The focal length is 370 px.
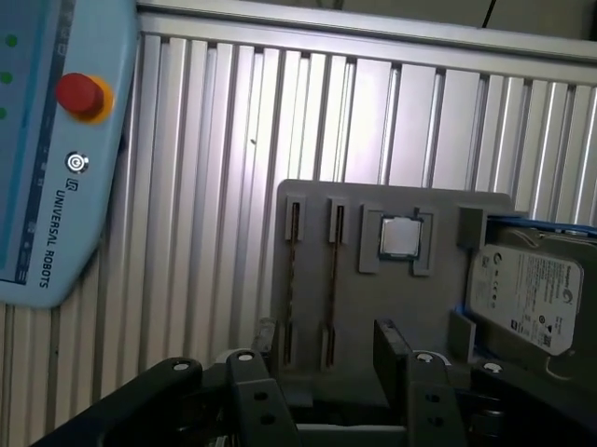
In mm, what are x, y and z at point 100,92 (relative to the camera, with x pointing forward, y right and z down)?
(269, -146, -100)

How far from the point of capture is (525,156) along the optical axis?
32.7 cm

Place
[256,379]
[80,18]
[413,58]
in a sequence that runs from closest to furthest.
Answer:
[256,379] < [80,18] < [413,58]

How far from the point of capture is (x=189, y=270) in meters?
0.326

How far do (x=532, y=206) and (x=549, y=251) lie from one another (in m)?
0.120

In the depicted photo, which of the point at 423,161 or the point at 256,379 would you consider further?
the point at 423,161

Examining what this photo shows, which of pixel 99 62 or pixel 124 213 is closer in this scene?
pixel 99 62

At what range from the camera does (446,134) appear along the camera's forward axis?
0.323 meters

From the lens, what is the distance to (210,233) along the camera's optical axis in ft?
1.063

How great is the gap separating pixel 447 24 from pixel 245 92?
0.595 feet

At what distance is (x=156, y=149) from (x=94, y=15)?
0.106 m

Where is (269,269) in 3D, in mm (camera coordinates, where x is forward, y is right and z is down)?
(328, -27, 37)

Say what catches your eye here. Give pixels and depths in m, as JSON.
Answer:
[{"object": "hard drive", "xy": [522, 290], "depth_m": 0.251}, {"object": "ram", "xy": [294, 252], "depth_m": 0.317}, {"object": "processor chip", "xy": [401, 237], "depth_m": 0.310}]

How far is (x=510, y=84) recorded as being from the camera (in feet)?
1.051

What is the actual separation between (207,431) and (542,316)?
0.726ft

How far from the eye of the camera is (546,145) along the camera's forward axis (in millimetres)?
326

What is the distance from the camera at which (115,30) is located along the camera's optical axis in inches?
10.84

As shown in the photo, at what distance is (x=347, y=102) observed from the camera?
1.042 ft
